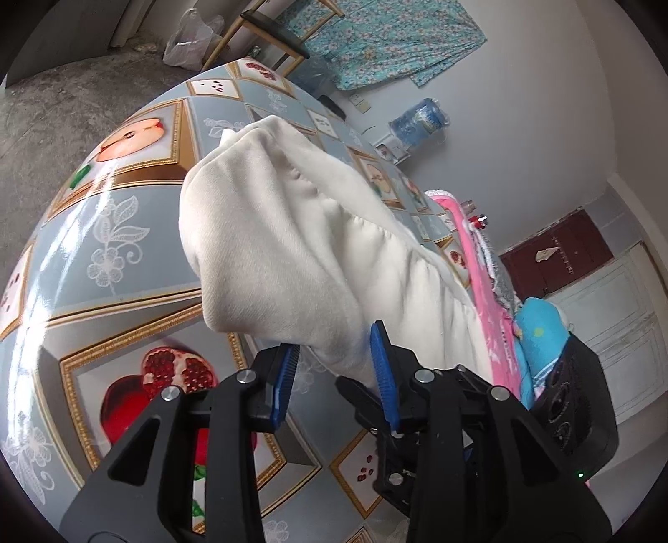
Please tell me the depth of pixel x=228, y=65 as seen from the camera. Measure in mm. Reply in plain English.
Pixel x=228, y=65 sits about 279 mm away.

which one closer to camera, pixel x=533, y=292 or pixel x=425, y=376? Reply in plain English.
Pixel x=425, y=376 is the nearer one.

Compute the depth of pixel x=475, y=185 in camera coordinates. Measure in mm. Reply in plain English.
2084 mm.

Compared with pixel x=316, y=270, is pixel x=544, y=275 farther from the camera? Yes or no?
yes

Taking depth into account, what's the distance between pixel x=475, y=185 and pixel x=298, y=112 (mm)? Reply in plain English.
About 2282 mm, straight-line.

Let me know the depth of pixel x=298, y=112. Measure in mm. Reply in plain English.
The camera is 343 mm from pixel x=298, y=112.

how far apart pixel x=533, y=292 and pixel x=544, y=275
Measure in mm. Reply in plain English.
roughly 248 mm

